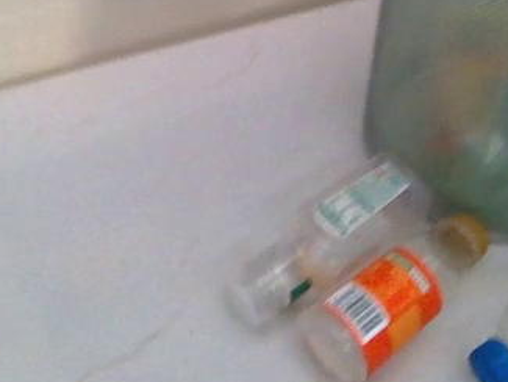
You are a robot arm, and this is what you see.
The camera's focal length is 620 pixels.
How much is the width of the barcoded orange bottle? Reply in plain English.
Around 2.1 inches, I'd say.
What's your best estimate of how long the barcoded orange bottle is? Reply in plain English.
That's around 6.1 inches.
